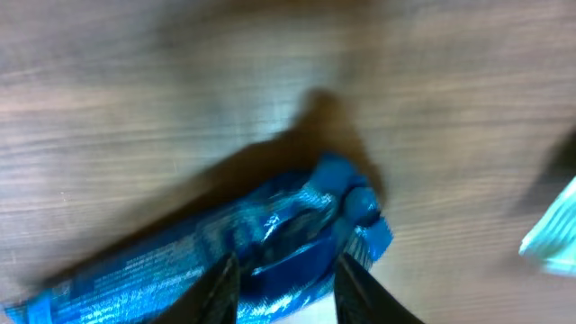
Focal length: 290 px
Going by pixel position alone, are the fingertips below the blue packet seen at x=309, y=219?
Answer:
yes
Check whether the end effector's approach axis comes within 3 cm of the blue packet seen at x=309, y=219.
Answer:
yes
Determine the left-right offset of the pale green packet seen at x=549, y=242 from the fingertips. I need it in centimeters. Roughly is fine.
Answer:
10 right
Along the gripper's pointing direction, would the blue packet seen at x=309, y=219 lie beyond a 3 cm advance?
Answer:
no
